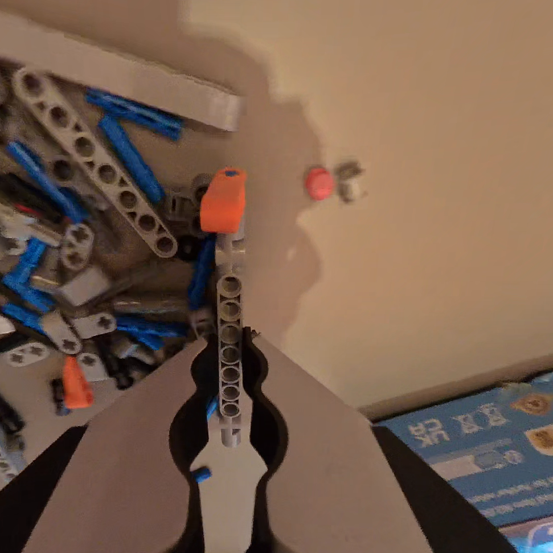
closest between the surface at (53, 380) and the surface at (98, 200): The surface at (98, 200).
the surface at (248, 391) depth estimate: 12.0 cm.
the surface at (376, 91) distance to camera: 13.8 cm.
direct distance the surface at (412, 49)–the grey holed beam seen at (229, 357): 9.2 cm.
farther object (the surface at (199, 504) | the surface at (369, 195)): The surface at (369, 195).
